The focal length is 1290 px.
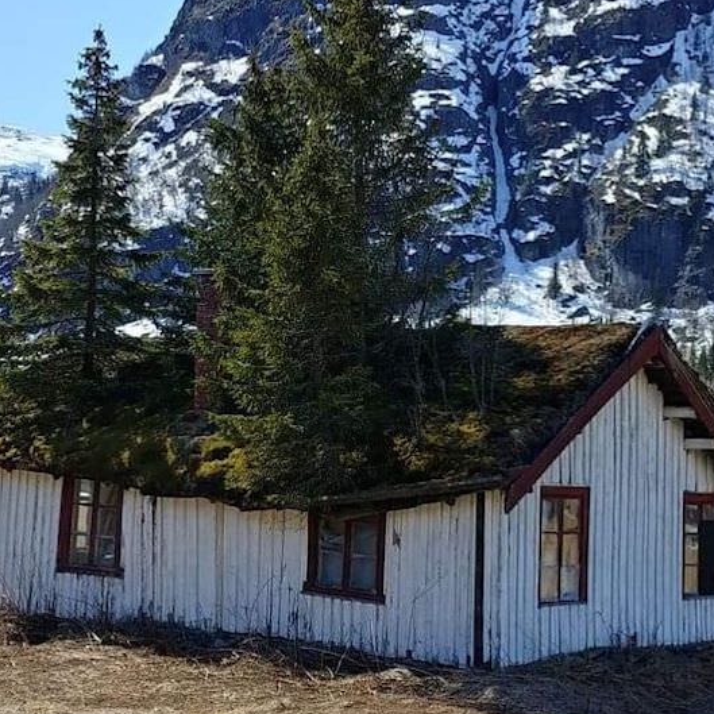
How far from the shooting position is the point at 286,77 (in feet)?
77.1

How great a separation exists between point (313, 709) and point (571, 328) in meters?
8.31

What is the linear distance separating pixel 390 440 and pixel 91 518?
19.2 feet

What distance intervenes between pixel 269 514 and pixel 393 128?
6.32 m

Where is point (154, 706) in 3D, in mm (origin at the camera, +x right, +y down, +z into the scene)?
(-2389, 4120, 15319)

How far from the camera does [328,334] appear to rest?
18323 mm

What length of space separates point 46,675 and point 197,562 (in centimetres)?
322

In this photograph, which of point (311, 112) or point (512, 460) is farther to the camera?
point (311, 112)

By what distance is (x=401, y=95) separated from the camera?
2025 cm

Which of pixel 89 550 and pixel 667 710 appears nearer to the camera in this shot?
pixel 667 710

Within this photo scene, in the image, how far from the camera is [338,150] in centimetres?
1969

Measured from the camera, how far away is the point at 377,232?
65.7 feet

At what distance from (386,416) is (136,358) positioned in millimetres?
7603

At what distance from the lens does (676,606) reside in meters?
19.8

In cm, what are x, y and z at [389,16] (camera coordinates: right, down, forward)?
(52, -546, 2055)

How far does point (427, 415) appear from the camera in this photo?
18494mm

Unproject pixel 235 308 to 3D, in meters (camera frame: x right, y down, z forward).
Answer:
(-1.89, -0.76, 20.02)

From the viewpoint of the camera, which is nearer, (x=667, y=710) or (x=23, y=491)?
(x=667, y=710)

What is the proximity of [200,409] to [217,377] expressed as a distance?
105cm

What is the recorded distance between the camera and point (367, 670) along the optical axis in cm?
1709

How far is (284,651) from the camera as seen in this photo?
58.8ft
